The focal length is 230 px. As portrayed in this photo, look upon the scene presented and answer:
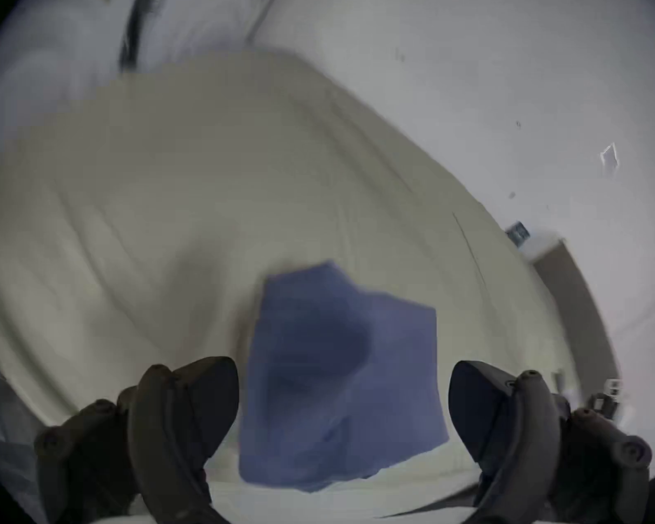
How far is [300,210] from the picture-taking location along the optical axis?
318 mm

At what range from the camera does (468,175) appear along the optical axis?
40.65 inches

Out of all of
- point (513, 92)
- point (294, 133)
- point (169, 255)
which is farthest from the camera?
point (513, 92)

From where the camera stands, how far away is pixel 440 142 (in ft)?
3.127

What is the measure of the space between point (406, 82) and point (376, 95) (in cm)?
15.5

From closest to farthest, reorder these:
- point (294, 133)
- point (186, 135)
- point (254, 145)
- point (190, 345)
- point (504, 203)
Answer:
point (190, 345)
point (186, 135)
point (254, 145)
point (294, 133)
point (504, 203)

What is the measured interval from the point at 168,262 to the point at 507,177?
1449mm

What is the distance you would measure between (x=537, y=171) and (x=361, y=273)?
4.421 ft

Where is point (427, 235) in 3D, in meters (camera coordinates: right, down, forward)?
(0.235, -0.062, 0.515)

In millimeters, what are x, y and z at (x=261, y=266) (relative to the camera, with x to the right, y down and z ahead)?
(-71, 4, 245)

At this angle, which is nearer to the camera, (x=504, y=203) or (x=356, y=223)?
(x=356, y=223)

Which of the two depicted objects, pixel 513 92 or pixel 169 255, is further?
pixel 513 92

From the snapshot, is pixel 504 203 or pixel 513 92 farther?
pixel 504 203

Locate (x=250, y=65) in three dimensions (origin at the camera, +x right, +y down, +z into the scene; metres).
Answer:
(-0.230, -0.545, 0.480)

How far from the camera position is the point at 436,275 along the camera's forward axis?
0.442 metres

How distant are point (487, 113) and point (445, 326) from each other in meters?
1.058

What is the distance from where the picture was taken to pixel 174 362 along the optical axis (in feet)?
0.497

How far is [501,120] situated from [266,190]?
1.184m

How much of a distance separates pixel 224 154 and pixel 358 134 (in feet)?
1.542

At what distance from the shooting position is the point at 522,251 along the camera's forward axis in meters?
1.283

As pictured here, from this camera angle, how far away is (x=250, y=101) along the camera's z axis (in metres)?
0.383

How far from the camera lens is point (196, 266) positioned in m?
0.204

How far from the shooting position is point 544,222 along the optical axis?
1077 mm
